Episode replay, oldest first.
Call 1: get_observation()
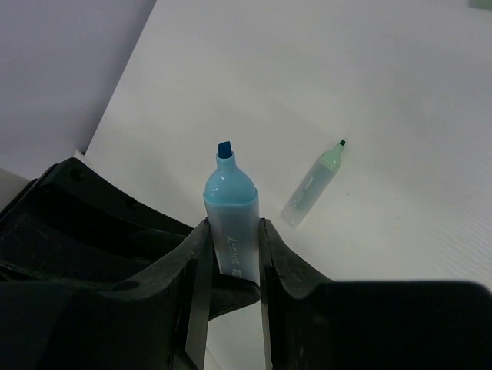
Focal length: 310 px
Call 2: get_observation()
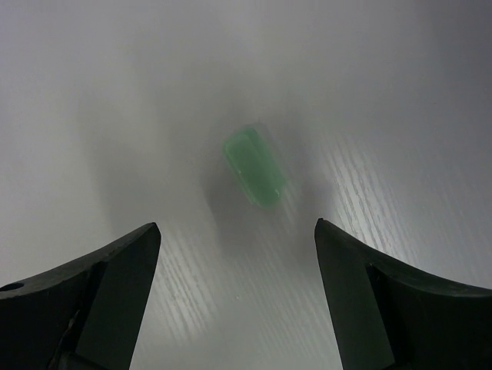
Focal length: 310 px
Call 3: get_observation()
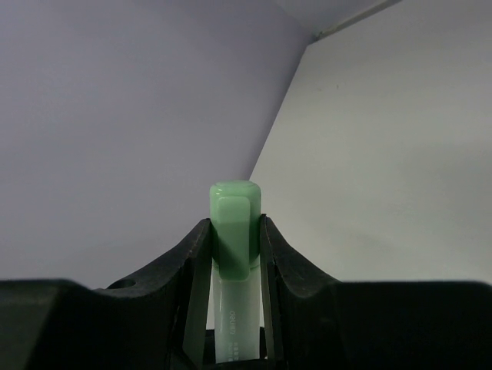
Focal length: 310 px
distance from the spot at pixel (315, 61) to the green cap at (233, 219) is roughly 577 mm
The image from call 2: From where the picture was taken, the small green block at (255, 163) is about 165 mm away.
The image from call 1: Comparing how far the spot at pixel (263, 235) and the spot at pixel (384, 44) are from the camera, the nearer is the spot at pixel (263, 235).
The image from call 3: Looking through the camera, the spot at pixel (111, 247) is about 606 mm away.
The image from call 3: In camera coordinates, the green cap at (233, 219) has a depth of 134 mm.
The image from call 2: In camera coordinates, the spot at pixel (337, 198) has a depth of 173 mm.
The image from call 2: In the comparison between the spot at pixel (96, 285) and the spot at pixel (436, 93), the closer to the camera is the spot at pixel (96, 285).
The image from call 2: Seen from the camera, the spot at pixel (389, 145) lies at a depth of 166 mm.
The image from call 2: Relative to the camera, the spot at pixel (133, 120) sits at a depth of 189 mm.
